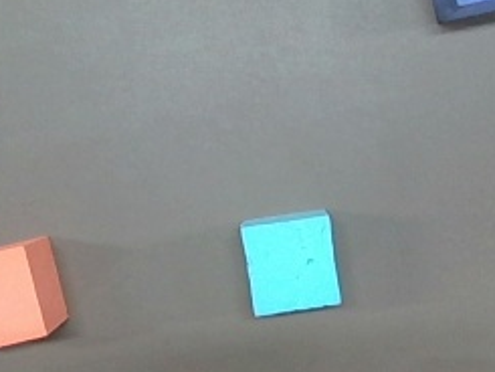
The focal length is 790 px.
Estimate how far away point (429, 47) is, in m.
0.551
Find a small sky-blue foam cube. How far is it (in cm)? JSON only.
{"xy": [289, 253], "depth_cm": 50.6}
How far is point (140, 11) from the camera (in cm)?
54.7
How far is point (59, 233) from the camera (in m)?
0.567
